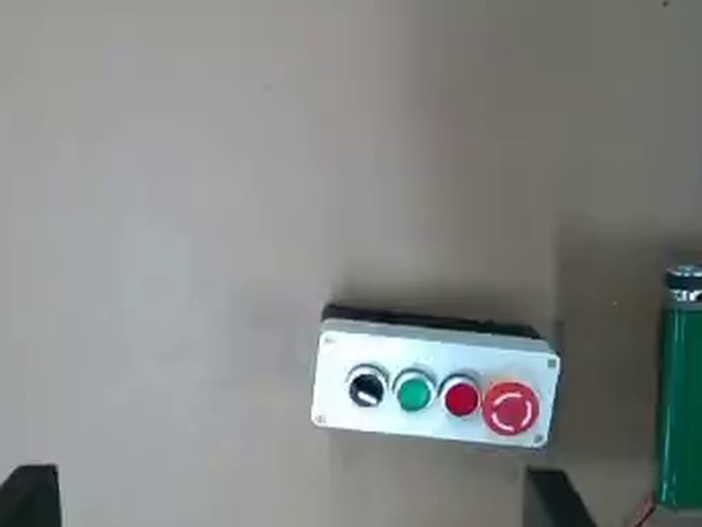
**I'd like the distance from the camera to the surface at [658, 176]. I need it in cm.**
Approximately 60.2 centimeters

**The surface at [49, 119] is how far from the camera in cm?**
Approximately 58.0 centimeters

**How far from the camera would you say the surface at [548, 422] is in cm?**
Approximately 57.0 centimeters

